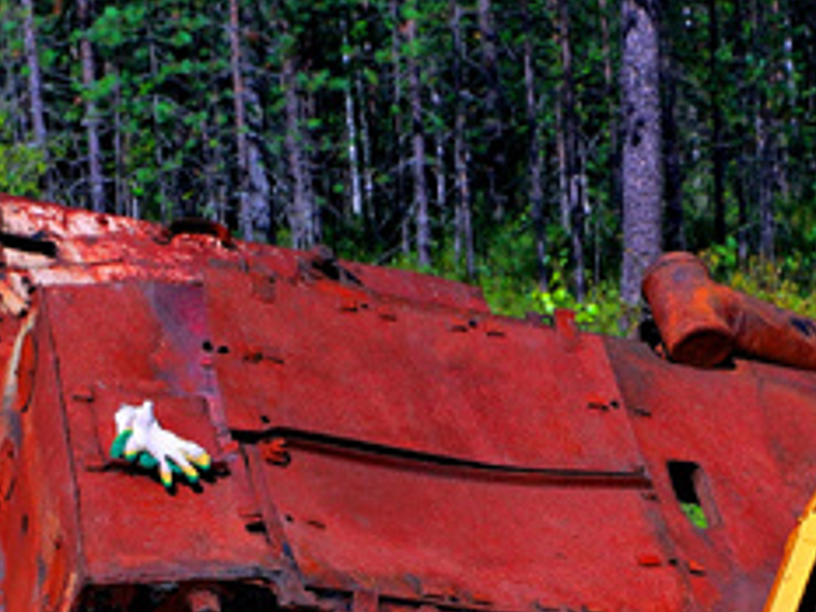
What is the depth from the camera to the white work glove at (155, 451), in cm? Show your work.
Edges: (116, 410), (199, 485)
Actual size across the line of sight ~ 27.0 cm
Size in pixels = sqrt((199 - 116)**2 + (485 - 410)**2) = 112 px
Focal length ~ 1700 px
Distance = focal length * actual size / size in pixels = 1700 * 27.0 / 112 = 409.8 cm
